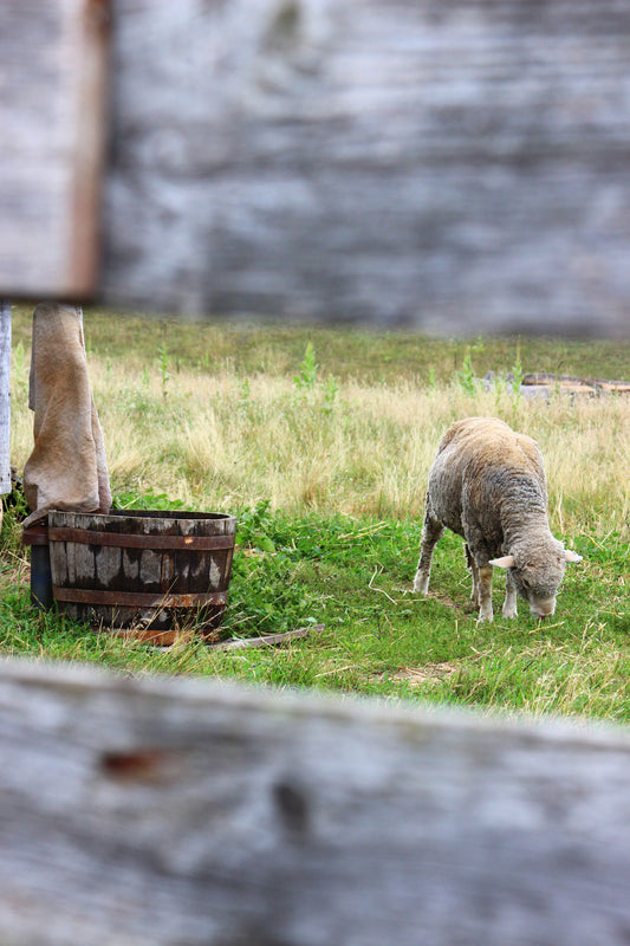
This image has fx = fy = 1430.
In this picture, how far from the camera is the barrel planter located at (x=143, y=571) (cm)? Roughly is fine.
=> The camera is separated from the barrel planter located at (x=143, y=571) by 490 centimeters.
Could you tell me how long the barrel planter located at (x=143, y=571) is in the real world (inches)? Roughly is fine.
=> Tip to tip, the barrel planter located at (x=143, y=571) measures about 24 inches.
